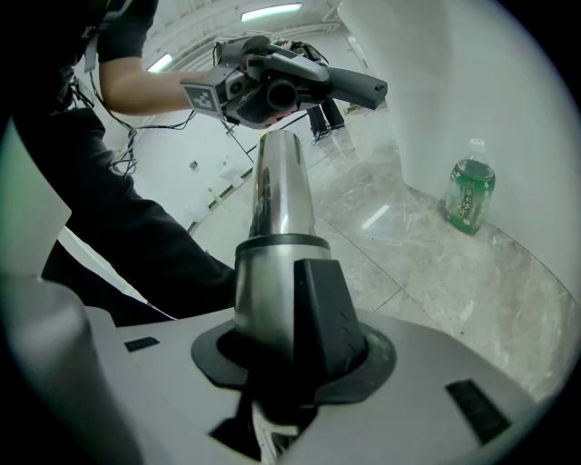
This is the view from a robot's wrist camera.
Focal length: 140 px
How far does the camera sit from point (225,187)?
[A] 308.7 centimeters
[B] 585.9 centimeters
A
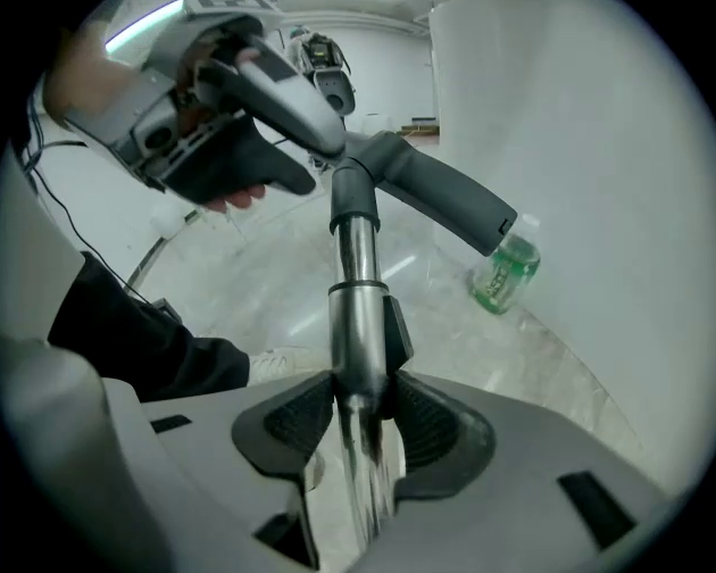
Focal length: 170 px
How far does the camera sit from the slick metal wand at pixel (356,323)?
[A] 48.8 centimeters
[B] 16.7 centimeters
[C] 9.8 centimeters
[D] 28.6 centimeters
C
